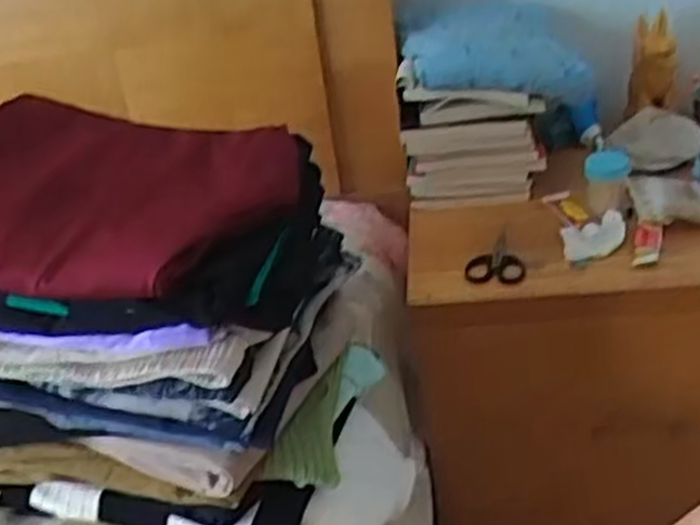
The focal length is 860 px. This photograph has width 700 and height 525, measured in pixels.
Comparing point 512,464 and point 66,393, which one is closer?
point 66,393

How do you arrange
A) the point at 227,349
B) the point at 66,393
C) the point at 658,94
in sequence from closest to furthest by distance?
the point at 227,349, the point at 66,393, the point at 658,94

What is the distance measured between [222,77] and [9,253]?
1.840ft

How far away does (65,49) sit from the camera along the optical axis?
108.4cm

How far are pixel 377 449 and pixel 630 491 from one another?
0.38 meters

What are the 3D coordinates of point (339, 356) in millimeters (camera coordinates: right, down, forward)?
(-10, 90, 822)

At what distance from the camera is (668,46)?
1094 mm

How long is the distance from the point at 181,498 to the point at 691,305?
0.54 m

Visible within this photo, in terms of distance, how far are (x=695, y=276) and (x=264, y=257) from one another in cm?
48.2

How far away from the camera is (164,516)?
0.72 m

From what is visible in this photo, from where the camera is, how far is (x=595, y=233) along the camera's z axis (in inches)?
37.24

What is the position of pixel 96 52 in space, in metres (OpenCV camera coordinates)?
(-0.320, -0.265, 1.084)

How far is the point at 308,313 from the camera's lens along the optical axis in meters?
0.72

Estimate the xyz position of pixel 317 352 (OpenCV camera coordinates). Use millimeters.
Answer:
(-30, 84, 802)

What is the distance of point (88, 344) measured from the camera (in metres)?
0.63

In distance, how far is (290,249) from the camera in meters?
0.67

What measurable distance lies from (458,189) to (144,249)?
535mm

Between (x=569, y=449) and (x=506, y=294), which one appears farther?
(x=569, y=449)

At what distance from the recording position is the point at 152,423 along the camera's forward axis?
2.207 feet

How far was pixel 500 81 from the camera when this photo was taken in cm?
97.3

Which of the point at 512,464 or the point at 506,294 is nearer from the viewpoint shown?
the point at 506,294

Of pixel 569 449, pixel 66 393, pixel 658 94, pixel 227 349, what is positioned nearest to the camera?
pixel 227 349

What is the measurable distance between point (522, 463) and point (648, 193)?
0.35 m
